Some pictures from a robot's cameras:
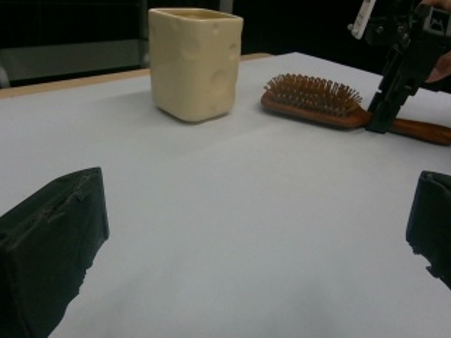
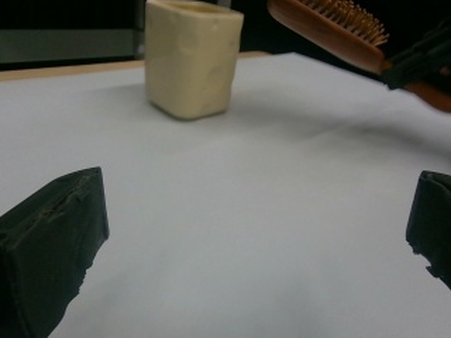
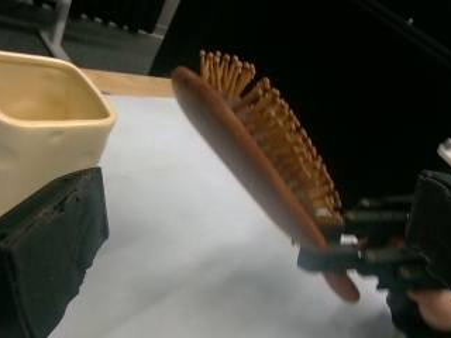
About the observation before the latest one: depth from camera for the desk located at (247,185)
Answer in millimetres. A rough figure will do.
262 millimeters
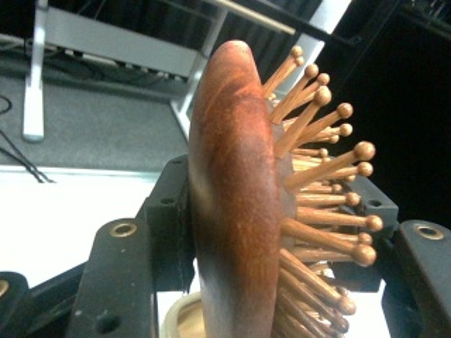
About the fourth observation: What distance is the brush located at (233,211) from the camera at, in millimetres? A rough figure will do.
66 millimeters
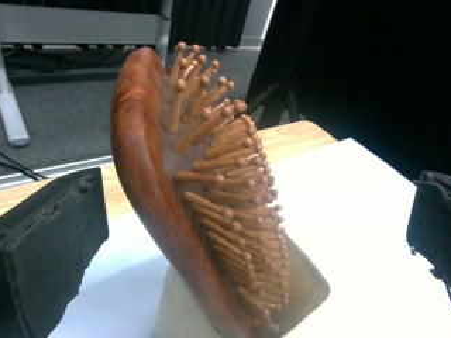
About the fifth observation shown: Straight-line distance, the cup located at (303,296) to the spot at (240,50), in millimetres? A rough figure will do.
2518 millimeters
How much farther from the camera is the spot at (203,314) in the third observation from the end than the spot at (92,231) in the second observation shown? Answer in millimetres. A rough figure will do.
193 millimeters
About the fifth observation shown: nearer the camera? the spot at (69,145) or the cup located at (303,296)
The cup located at (303,296)
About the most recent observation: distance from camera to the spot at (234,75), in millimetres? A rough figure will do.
2078 millimeters
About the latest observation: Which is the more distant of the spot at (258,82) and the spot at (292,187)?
The spot at (258,82)
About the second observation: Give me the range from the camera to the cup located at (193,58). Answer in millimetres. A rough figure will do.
303 millimeters
